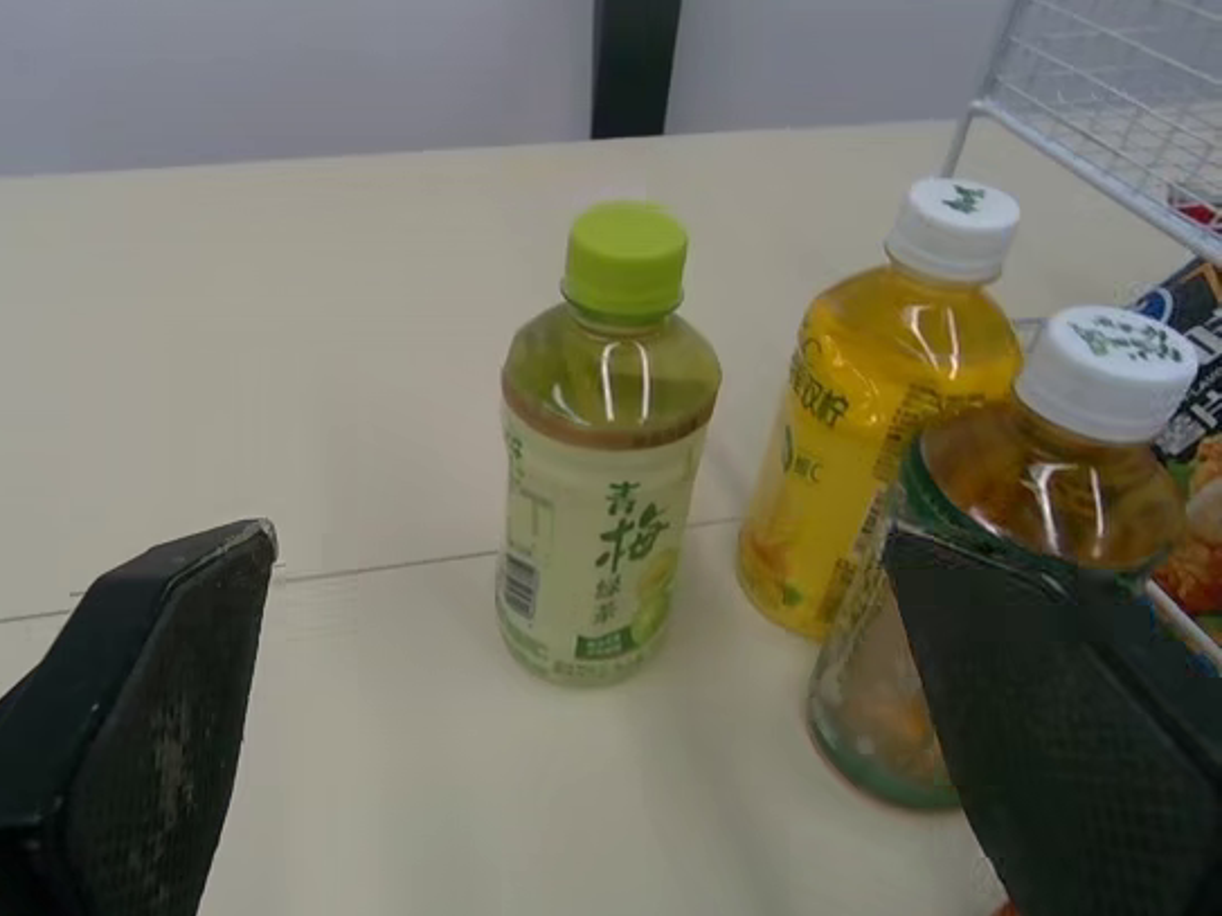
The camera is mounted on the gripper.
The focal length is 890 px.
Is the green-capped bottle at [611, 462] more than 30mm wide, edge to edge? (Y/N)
Y

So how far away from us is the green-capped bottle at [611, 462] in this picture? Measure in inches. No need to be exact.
It's roughly 9in from the lens.

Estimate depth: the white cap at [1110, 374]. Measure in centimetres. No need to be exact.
Roughly 18cm from the viewpoint.

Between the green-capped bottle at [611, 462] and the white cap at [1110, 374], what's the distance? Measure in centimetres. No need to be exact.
Estimated: 11cm.

